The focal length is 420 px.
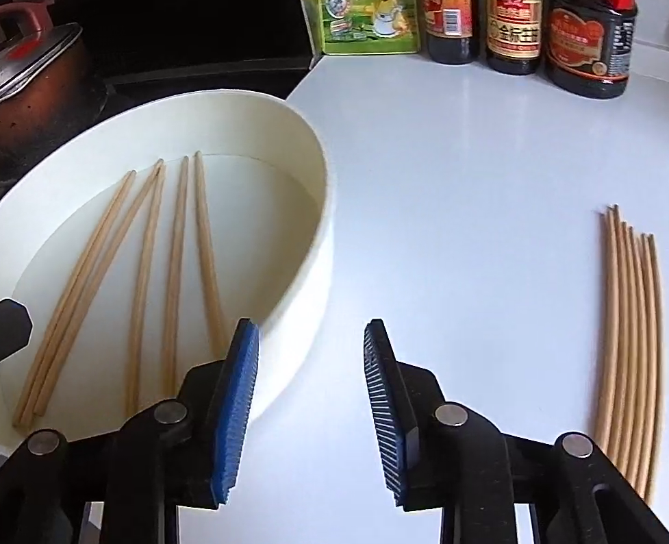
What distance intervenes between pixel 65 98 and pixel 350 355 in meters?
0.348

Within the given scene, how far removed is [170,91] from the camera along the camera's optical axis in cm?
52.4

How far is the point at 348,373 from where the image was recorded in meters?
0.227

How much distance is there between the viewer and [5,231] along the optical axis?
0.886 ft

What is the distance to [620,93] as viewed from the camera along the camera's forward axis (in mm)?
349

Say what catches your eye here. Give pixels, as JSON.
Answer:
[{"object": "white round basin", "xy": [307, 181]}]

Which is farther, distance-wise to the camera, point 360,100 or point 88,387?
point 360,100

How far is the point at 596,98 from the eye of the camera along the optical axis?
1.155 feet

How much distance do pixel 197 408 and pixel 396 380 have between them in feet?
0.145

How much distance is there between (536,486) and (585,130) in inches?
14.21

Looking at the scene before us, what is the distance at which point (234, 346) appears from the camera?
10.7 centimetres

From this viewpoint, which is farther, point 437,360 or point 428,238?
point 428,238

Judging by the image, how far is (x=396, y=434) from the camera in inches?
3.09

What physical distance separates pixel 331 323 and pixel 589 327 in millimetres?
156

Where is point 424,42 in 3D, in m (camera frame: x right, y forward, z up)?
(0.117, 0.461, 0.283)

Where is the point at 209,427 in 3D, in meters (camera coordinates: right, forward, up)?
(-0.025, 0.078, -0.031)

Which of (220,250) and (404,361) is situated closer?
(404,361)

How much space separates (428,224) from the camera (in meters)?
0.285
